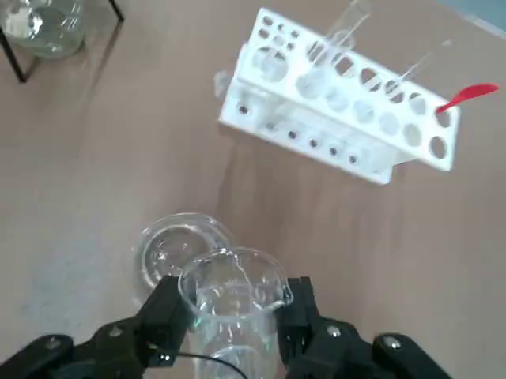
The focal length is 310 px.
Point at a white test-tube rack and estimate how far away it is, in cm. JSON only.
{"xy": [360, 128], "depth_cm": 26.8}
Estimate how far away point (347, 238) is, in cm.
36.0
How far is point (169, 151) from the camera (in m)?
0.313
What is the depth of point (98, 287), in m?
0.278
